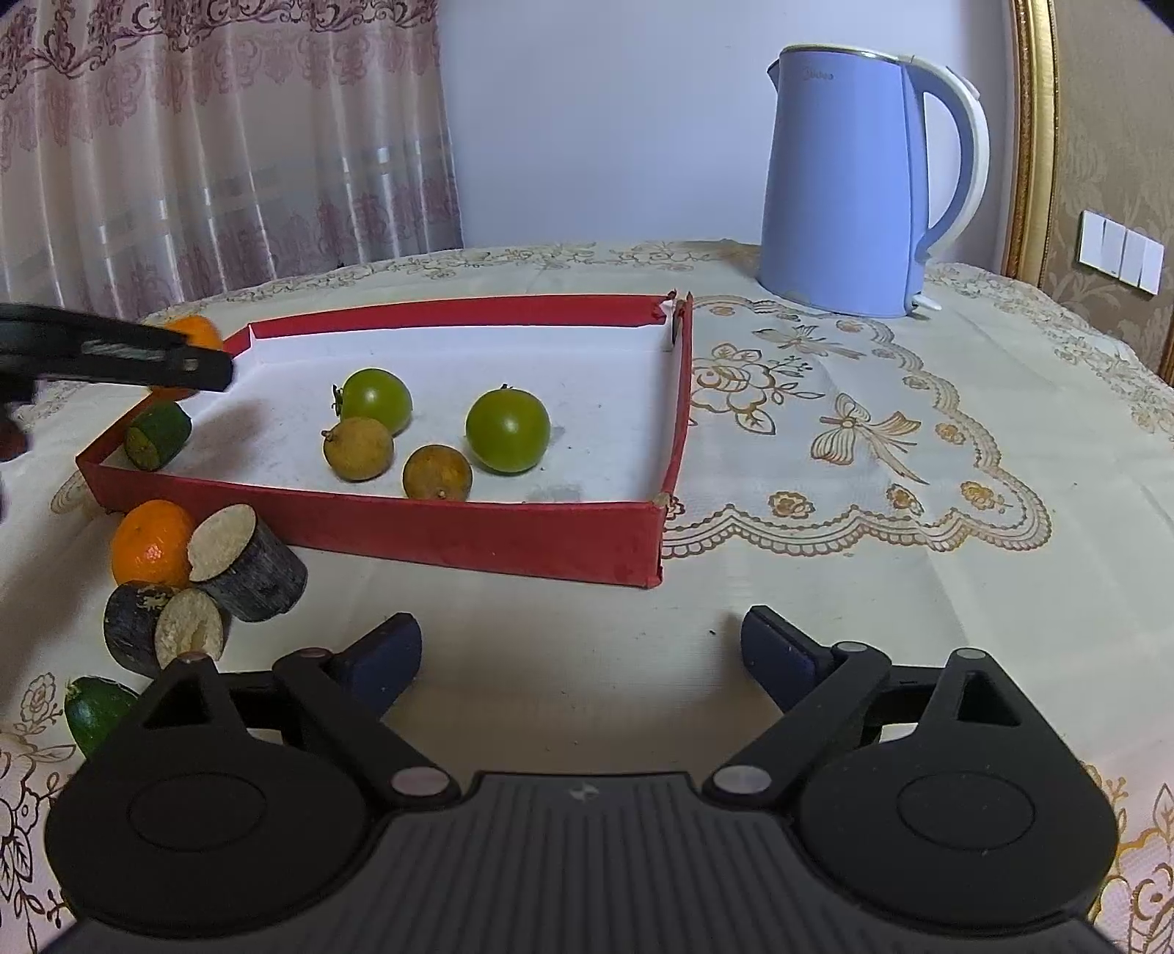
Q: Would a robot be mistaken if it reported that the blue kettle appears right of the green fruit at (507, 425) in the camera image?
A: No.
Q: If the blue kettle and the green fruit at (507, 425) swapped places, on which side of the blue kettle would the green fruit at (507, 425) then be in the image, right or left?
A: Right.
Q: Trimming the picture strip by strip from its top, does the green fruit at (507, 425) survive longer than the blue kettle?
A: Yes.
